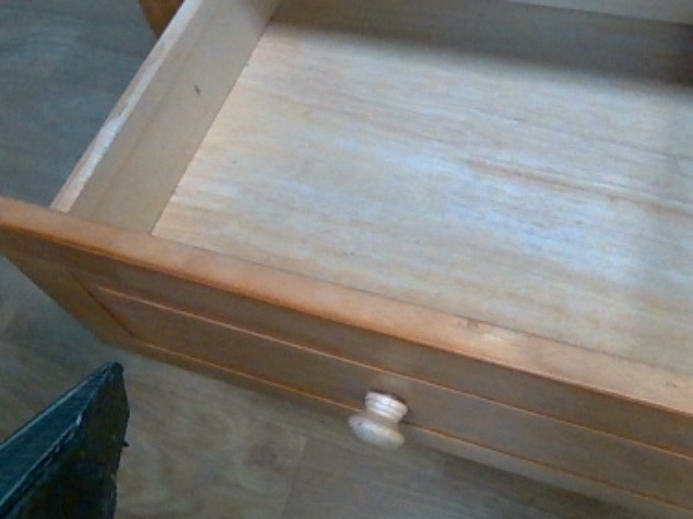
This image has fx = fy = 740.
What advance is still needed to bring the fingertips level with the drawer at (319, 301)?

about 0.137 m

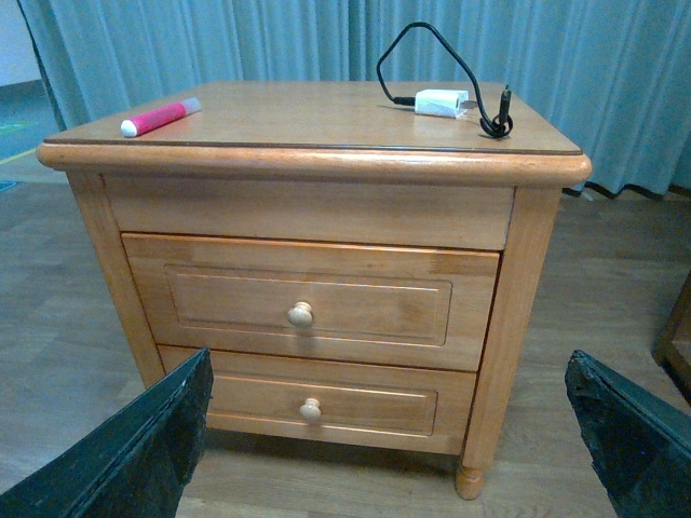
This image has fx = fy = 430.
What advance is still needed to bring the fingertips level with the white plug adapter at (443, 103)?

about 0.389 m

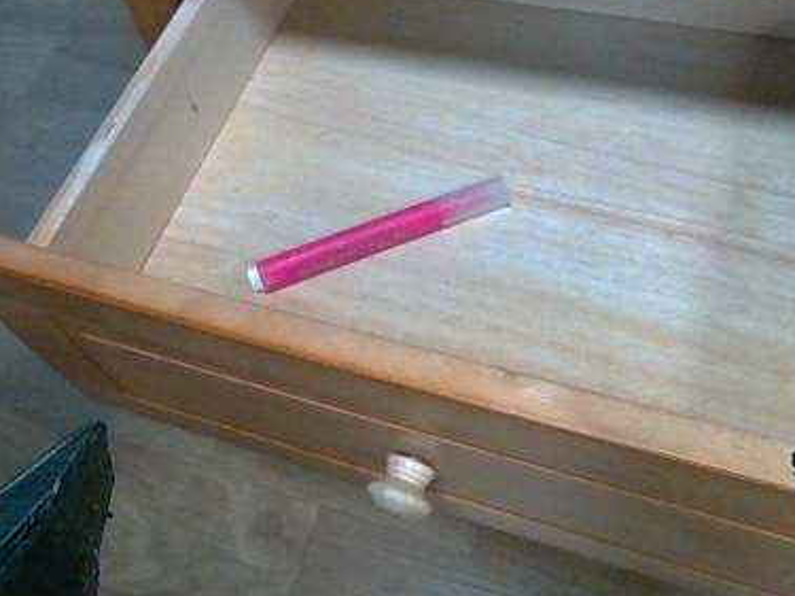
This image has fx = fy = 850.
What advance is still needed to bring the fingertips level with the pink marker at (376, 238)?

about 0.274 m

